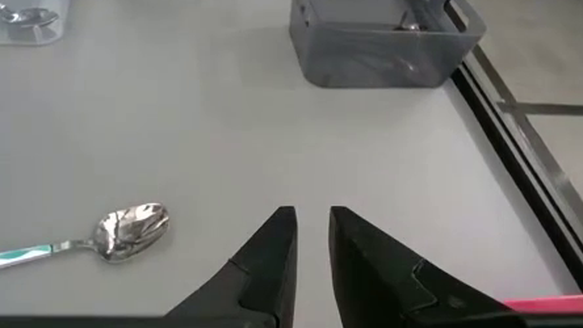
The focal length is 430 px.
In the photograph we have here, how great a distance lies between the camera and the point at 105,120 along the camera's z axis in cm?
38.4

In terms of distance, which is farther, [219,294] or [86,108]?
[86,108]

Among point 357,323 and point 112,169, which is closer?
point 357,323

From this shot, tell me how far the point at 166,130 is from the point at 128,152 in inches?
1.62

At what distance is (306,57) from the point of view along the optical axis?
1.478 ft

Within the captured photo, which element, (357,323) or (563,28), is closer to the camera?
(357,323)

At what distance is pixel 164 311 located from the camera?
0.964 feet

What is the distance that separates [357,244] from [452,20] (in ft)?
1.70

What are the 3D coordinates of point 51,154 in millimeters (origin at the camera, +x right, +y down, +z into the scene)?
(-202, -8, 351)

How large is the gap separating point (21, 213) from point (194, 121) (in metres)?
0.16

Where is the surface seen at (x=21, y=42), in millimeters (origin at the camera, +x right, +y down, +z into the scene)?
(-275, -124, 419)

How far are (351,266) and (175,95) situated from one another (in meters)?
0.37

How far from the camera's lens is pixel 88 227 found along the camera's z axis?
12.56 inches

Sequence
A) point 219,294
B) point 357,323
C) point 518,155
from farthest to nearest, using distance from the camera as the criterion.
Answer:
point 518,155
point 357,323
point 219,294

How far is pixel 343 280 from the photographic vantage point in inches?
3.72

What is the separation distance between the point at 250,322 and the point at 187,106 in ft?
1.30

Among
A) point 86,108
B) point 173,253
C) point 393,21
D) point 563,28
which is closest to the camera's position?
point 173,253

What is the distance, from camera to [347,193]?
1.271 ft

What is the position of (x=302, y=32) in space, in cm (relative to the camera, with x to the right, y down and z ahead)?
(1.2, -14.4, 46.1)

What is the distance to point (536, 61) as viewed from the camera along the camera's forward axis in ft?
7.18

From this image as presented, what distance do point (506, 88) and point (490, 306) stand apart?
2.18m

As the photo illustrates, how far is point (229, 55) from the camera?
18.59 inches

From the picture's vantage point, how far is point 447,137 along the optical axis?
18.04 inches
